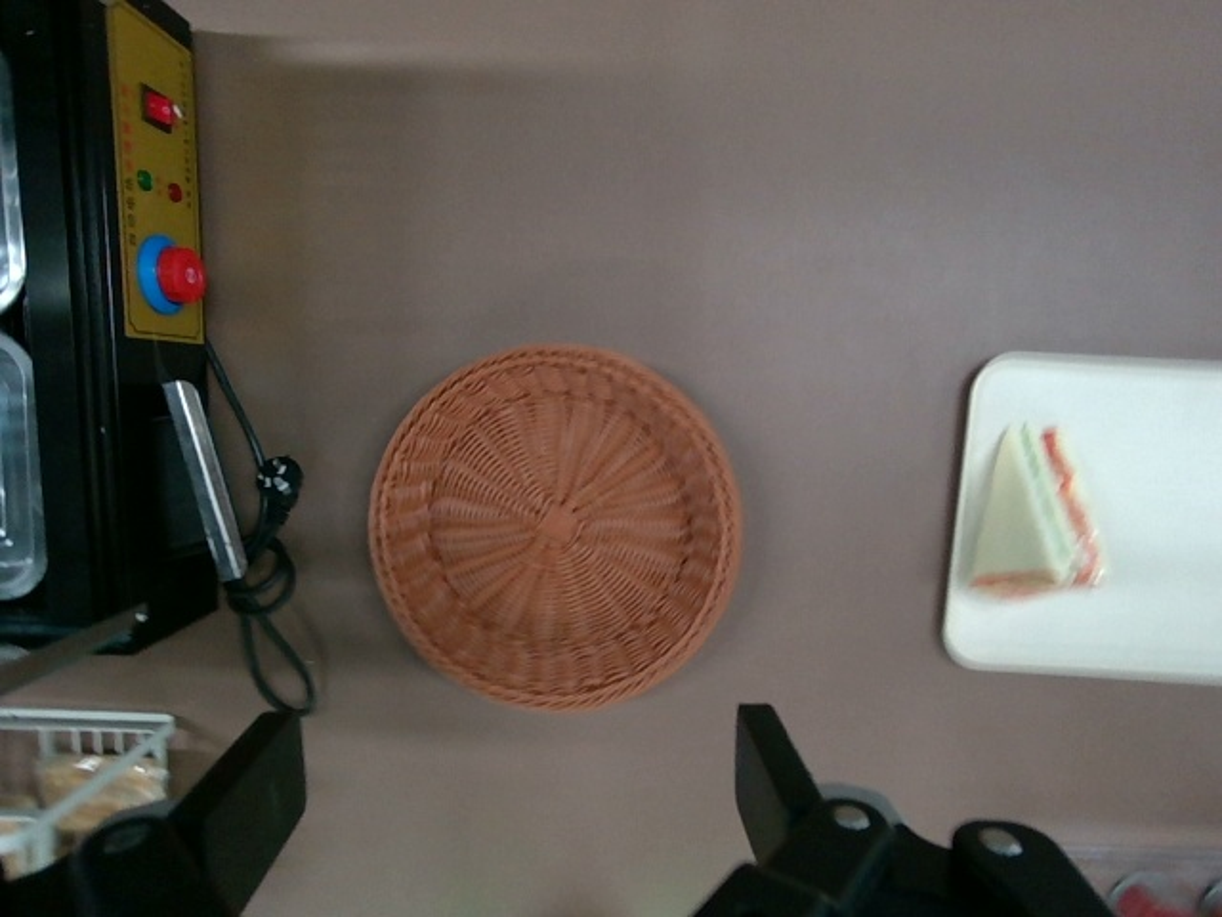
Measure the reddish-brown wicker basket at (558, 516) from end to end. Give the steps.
Actual size ≈ 29.1 cm
Opposite edges: (371, 528), (739, 528)
Apparent size = 739 - 371 = 368 px
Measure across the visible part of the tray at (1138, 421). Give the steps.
Actual size ≈ 27.3 cm
Opposite edges: (1081, 674), (1096, 358)
Apparent size = sqrt((1096 - 1081)^2 + (674 - 358)^2) = 316 px
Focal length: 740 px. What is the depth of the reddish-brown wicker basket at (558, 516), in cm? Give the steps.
Depth = focal length * actual size / apparent size = 740 * 29.1 / 368 = 58.5 cm
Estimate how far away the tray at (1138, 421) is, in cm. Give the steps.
Depth = focal length * actual size / apparent size = 740 * 27.3 / 316 = 63.9 cm
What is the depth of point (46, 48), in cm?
47.2
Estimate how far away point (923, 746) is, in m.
0.656
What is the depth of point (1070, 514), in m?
0.603
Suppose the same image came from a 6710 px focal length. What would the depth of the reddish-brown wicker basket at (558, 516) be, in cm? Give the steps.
Depth = focal length * actual size / apparent size = 6710 * 29.1 / 368 = 530.6 cm
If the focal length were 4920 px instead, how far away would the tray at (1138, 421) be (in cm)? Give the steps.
Depth = focal length * actual size / apparent size = 4920 * 27.3 / 316 = 425.1 cm
